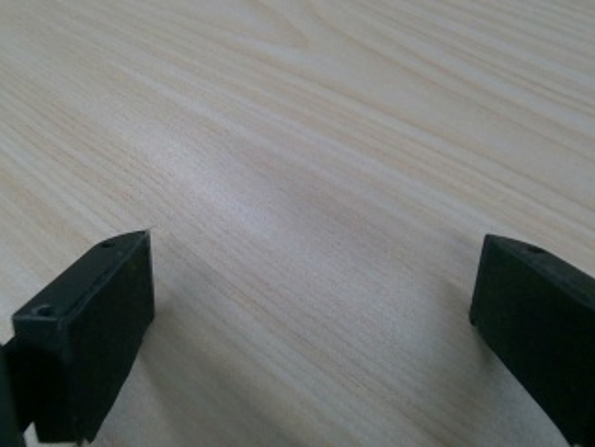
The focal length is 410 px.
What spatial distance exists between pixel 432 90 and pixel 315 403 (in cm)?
11.2

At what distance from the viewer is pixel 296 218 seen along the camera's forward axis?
0.387 ft

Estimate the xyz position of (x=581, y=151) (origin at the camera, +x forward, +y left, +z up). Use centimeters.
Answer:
(13.5, -9.1, 2.3)

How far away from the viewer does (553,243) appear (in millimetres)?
118

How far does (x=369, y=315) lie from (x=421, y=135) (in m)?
0.065

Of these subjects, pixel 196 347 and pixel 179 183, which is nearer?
pixel 196 347

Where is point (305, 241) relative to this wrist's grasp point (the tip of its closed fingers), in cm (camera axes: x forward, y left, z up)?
(0.2, 0.0, 0.1)

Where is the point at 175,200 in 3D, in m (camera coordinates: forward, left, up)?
(0.119, 0.037, 0.007)

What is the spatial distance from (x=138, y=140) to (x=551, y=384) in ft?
0.405

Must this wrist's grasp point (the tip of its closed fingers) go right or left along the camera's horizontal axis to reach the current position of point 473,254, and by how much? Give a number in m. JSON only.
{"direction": "right", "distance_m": 0.047}

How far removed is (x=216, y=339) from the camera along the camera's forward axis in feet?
0.329

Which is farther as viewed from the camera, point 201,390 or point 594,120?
point 594,120

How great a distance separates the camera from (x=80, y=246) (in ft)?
0.362

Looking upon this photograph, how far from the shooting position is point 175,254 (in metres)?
0.111

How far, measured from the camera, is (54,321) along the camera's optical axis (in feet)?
0.180

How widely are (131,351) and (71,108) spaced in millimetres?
97

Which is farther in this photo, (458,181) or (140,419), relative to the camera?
(458,181)

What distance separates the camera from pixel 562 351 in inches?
2.60

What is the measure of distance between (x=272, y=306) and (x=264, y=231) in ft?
0.072

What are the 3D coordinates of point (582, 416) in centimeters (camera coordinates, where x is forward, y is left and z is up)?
(6.2, -4.2, -2.9)

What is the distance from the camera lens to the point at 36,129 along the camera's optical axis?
0.424 feet

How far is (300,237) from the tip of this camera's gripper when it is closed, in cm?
0.4

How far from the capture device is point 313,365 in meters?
0.098

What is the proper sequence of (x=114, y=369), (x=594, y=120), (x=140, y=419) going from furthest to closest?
(x=594, y=120) → (x=140, y=419) → (x=114, y=369)

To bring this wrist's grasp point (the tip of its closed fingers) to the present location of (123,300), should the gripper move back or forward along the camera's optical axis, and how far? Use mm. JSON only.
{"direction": "back", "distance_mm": 39}

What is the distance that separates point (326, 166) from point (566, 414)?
8.5cm

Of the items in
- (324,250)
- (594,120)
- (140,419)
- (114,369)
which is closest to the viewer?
(114,369)
